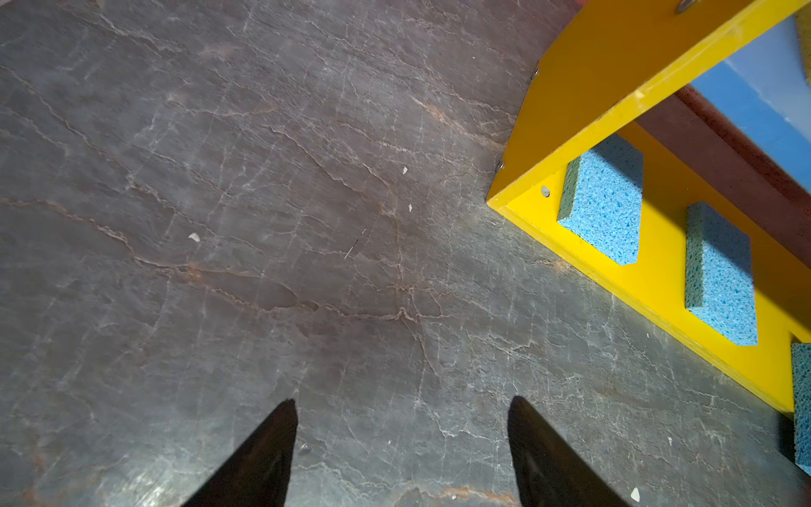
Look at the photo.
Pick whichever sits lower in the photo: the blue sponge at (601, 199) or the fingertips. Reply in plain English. In the photo, the fingertips appear lower than the blue sponge at (601, 199).
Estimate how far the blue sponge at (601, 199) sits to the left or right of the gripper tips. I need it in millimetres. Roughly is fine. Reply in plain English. Maybe 177 millimeters right.
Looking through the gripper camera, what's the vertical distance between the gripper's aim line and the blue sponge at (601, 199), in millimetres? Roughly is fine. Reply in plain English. The blue sponge at (601, 199) is 14 millimeters up.
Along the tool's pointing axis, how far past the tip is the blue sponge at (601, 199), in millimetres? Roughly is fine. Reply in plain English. Roughly 179 millimeters.
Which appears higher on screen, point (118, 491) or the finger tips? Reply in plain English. In the image, the finger tips appear higher than point (118, 491).
